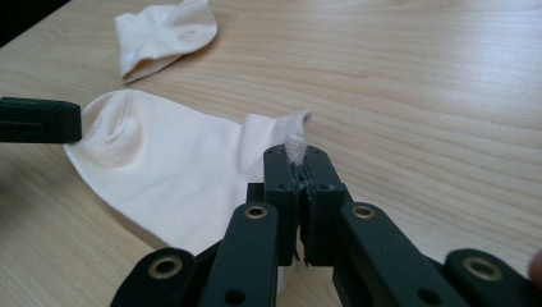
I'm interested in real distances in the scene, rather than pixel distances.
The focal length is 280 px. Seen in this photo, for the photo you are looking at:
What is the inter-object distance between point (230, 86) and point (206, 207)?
108 mm

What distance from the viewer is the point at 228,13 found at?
280mm

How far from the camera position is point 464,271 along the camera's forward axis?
0.054 m

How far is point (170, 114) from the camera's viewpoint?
0.623 ft

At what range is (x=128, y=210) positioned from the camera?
157 millimetres

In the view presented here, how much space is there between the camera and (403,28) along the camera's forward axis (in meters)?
0.203

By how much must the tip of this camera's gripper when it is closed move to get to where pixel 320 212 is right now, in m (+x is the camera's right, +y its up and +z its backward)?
(0.005, -0.010, 0.036)

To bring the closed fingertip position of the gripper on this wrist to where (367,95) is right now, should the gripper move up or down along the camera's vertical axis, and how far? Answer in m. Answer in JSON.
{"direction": "up", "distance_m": 0.043}

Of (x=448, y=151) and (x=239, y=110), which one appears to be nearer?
(x=448, y=151)

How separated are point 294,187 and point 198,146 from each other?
10.5 centimetres

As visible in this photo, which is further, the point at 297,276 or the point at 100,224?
the point at 100,224

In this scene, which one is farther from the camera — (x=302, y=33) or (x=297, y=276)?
(x=302, y=33)

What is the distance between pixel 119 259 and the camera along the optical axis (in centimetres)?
14.7

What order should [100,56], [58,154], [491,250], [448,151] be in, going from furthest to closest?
1. [100,56]
2. [58,154]
3. [448,151]
4. [491,250]

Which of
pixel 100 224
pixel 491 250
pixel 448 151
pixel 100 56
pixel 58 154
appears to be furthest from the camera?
pixel 100 56

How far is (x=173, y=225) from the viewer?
0.442 feet

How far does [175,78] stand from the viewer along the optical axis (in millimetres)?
233

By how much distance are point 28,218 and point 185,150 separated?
115 millimetres

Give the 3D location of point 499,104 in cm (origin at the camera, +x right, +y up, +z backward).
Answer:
(12.3, 2.6, -14.9)

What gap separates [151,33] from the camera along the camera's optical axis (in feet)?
0.825

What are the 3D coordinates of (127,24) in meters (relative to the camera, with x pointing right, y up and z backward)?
(-0.137, 0.122, -0.264)

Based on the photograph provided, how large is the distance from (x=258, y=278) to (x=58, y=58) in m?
0.378

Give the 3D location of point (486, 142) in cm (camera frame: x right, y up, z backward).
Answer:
(10.8, 0.5, -13.8)

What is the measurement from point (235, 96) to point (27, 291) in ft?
0.541

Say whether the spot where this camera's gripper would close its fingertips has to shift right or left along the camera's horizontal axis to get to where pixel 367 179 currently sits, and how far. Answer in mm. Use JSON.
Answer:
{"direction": "right", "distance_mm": 40}

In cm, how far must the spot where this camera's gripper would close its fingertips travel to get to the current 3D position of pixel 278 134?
3.3

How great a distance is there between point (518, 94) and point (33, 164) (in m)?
0.324
